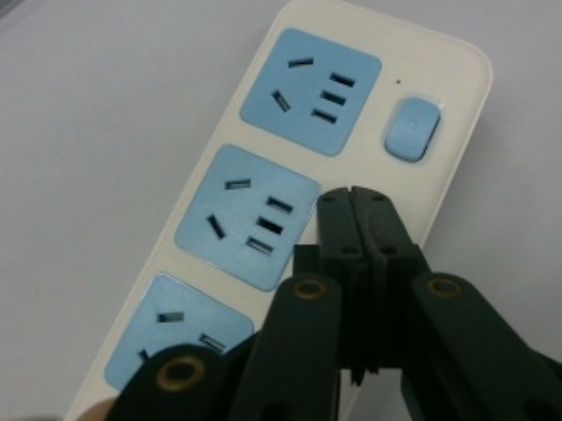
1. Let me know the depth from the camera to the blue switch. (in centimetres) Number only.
11.7
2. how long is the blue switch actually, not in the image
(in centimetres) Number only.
1.8
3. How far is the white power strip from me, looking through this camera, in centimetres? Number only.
11.9
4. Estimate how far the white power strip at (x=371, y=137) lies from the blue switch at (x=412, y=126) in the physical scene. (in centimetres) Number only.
1.2
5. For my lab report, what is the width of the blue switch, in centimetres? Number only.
1.2
